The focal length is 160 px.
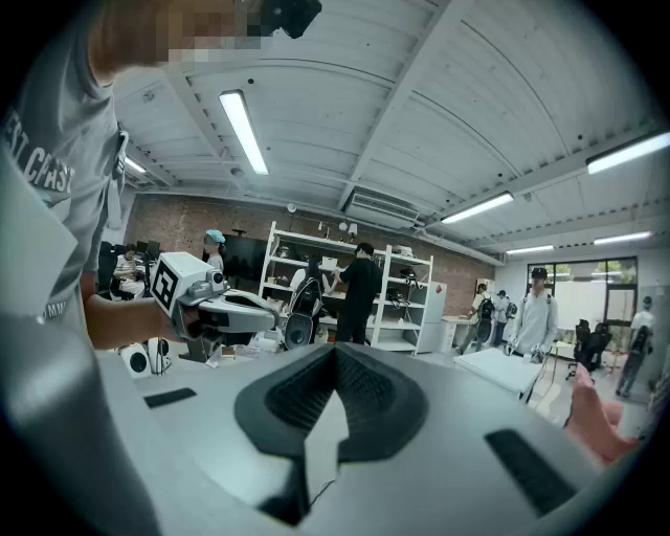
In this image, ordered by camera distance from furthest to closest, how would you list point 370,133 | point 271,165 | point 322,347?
point 271,165 > point 370,133 > point 322,347

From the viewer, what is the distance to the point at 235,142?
1.678 m

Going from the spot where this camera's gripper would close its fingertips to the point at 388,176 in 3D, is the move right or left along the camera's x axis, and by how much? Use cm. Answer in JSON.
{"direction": "right", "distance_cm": 78.5}

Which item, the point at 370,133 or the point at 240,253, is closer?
the point at 370,133

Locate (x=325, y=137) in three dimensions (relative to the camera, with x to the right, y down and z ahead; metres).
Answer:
(-0.144, -1.573, 1.639)

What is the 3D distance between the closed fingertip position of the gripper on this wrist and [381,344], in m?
2.895

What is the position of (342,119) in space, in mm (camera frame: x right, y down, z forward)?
(64, -1539, 1325)

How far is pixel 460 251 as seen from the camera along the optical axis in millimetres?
3244

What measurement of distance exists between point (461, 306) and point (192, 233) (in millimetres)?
6506

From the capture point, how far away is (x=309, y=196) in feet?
9.106

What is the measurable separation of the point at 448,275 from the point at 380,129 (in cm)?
345.1

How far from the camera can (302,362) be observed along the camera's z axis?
0.070m

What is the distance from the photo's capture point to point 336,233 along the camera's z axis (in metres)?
2.718

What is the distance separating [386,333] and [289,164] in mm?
3495

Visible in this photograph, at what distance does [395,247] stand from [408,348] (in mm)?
1845

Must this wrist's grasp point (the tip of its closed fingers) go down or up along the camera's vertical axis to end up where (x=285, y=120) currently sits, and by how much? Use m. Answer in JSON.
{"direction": "up", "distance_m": 1.750}

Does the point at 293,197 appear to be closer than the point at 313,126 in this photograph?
No

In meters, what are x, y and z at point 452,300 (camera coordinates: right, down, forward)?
(2.878, 0.886, 3.377)

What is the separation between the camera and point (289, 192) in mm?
2731

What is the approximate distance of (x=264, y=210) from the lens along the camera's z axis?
2775 mm

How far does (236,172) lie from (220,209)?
872 mm

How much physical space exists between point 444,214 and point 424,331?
7.110ft

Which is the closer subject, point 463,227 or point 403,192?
point 403,192

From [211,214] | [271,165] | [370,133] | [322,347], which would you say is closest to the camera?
[322,347]

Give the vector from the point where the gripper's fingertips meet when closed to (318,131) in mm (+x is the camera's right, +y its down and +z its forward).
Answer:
(-207, -1651, 1445)

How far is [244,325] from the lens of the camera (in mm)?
172

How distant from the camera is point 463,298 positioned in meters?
3.432
